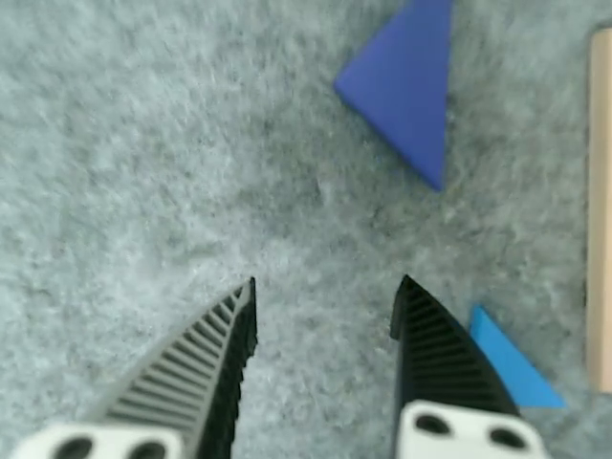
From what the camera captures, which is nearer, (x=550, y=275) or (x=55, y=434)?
(x=55, y=434)

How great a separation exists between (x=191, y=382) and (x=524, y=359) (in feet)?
0.374

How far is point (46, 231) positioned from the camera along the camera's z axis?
14.6 cm

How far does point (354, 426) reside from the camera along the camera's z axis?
0.162 meters

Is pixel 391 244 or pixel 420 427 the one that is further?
pixel 391 244

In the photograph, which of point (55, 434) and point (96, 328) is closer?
point (55, 434)

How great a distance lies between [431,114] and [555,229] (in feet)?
0.198

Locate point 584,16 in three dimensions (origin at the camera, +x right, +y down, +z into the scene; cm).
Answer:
(8.7, -6.8, 13.4)

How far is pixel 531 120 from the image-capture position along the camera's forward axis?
140mm

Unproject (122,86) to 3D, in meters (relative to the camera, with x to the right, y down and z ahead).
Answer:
(-0.058, -0.046, 0.137)

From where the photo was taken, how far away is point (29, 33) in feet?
0.439

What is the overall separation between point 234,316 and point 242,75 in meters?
0.076

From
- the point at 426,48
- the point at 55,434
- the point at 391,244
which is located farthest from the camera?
the point at 391,244

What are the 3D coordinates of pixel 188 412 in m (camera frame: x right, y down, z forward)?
(-0.021, 0.033, 0.080)

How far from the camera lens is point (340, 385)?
158 millimetres

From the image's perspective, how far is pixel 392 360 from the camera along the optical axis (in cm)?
15.6

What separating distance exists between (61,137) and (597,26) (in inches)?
6.83

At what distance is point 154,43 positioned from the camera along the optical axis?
0.135 meters

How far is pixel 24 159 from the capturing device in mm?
141

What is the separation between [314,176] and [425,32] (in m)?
0.054

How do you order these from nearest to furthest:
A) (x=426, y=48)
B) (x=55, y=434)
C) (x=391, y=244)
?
1. (x=55, y=434)
2. (x=426, y=48)
3. (x=391, y=244)

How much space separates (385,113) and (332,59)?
0.024 m

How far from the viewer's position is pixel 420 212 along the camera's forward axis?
0.146 meters
